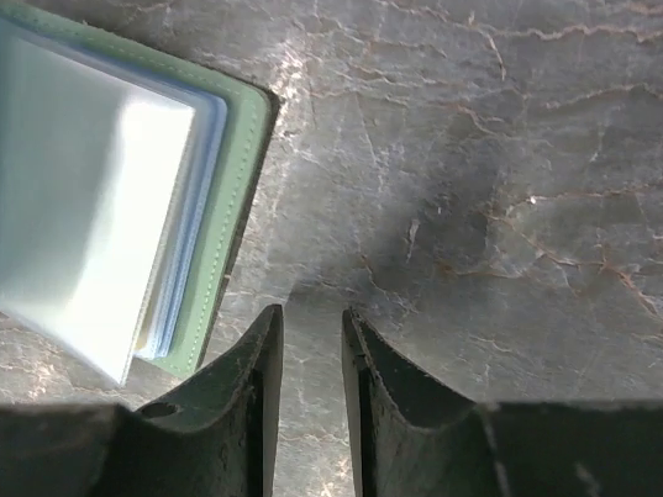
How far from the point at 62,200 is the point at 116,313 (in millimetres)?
37

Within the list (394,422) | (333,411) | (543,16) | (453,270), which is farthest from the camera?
(333,411)

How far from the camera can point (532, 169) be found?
12.9 cm

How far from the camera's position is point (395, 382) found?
0.287ft

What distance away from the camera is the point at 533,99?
12.4 cm

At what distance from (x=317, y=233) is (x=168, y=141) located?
50 mm

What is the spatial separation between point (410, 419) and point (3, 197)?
140 mm

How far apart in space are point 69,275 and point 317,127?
8.8 centimetres

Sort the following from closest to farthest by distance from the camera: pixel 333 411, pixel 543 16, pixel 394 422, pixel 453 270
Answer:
pixel 394 422 < pixel 543 16 < pixel 453 270 < pixel 333 411

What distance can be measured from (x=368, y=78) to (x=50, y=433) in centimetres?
11.8

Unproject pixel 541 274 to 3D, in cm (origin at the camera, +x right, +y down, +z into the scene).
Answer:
(5.9, 0.7, 13.6)

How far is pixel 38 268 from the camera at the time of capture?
14.7 cm

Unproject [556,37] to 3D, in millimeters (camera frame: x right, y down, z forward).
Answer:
(54, -51, 119)

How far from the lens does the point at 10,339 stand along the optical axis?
18.9 cm

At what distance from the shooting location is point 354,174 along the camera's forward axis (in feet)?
0.457

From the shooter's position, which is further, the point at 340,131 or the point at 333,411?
the point at 333,411

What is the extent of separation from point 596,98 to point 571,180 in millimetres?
21

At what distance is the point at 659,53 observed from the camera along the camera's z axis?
0.116 m

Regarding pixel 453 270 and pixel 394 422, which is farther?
pixel 453 270

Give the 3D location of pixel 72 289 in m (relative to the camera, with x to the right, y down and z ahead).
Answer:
(-0.080, 0.013, 0.146)

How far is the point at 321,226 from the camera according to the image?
5.75 inches

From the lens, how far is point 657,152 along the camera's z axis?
12.2 centimetres
